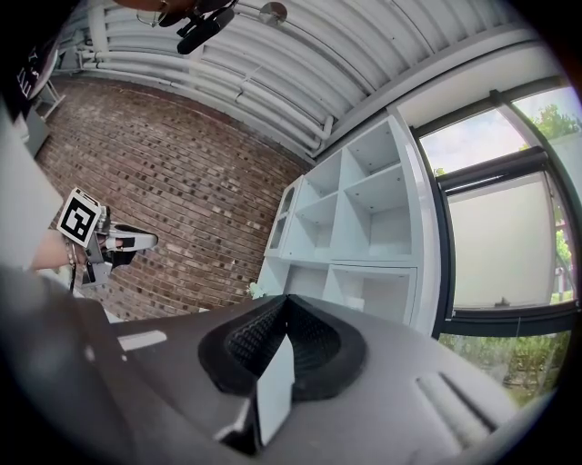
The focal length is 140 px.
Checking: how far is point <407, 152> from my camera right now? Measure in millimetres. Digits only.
333
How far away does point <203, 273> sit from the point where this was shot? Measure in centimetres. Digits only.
90.2
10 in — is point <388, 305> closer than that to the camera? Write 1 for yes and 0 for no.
0
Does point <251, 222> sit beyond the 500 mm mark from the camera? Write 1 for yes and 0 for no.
1
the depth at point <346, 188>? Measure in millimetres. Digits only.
540
